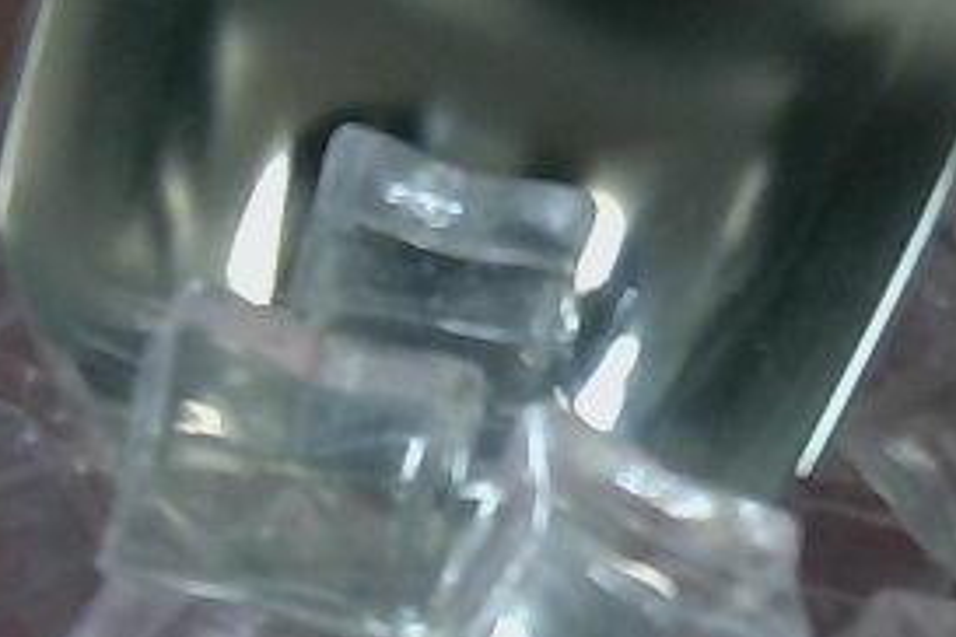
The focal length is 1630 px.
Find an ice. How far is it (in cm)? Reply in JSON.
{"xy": [222, 512], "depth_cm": 16.3}
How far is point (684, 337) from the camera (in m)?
0.183
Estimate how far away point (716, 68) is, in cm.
19.2
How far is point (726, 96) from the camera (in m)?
0.192
